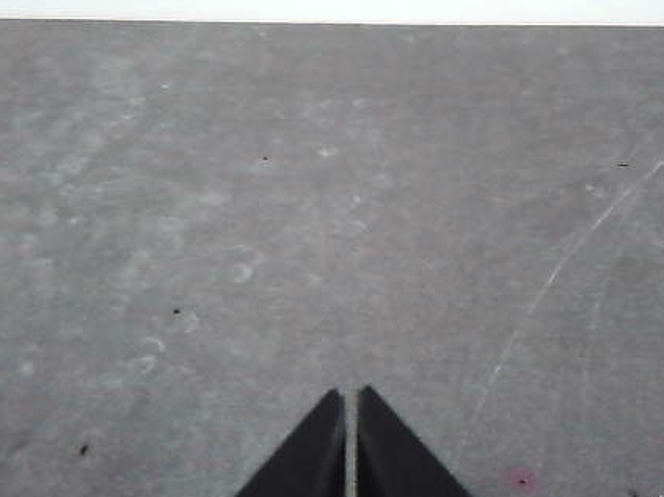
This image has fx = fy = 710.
Q1. camera to the surface at (256, 359) distance pls
(1) 23.9 inches (2) 11.8 inches (3) 5.9 inches
A1. (2)

Q2. What distance separates the surface at (291, 203) from the camera?
(1) 16.1 inches (2) 8.7 inches
A2. (1)

Q3. What's the camera's distance to the surface at (660, 163)?
(1) 9.3 inches (2) 32.1 inches (3) 17.3 inches (4) 59.5 inches
A3. (3)

